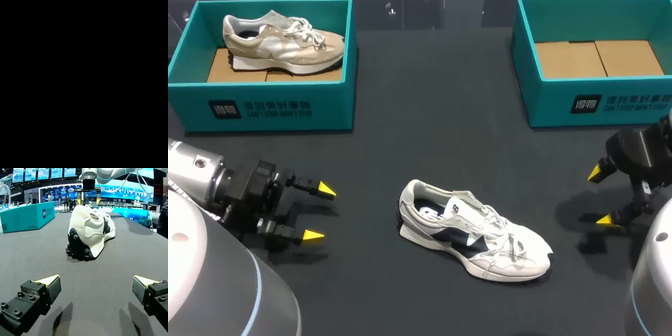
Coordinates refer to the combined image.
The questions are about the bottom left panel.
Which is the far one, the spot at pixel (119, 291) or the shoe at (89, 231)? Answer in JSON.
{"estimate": "shoe at (89, 231)"}
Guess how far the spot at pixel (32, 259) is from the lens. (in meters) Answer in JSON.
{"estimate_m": 0.256}
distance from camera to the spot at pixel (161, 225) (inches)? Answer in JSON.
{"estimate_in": 48.9}
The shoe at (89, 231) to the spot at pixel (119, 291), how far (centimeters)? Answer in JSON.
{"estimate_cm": 14.1}
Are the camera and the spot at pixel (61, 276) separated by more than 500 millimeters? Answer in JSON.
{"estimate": false}
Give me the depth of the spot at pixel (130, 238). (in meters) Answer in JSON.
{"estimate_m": 0.351}
